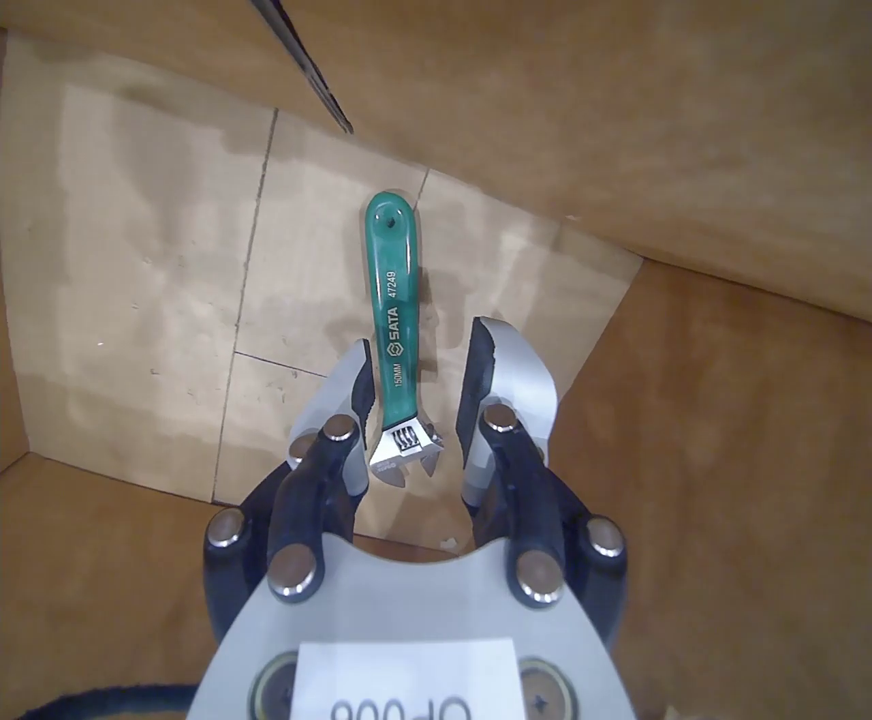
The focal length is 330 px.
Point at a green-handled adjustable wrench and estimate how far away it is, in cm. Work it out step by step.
Location: (410, 438)
Edges: (400, 197), (406, 464)
Apparent span = sqrt((406 - 400)^2 + (464 - 197)^2) = 267 px
Actual span: about 13.4 cm
Depth = focal length * actual span / apparent span = 330 * 13.4 / 267 = 16.6 cm
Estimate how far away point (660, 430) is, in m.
0.120
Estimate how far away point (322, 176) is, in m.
0.133
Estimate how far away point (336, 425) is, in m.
0.089
